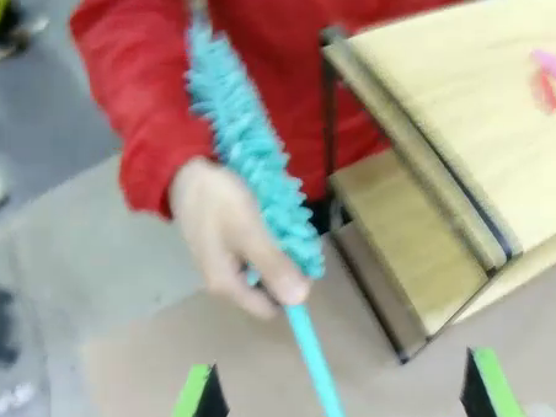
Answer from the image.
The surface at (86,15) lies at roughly 422mm from the camera.
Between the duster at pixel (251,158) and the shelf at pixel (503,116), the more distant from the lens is the duster.
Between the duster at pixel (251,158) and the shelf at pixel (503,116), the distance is 184mm.
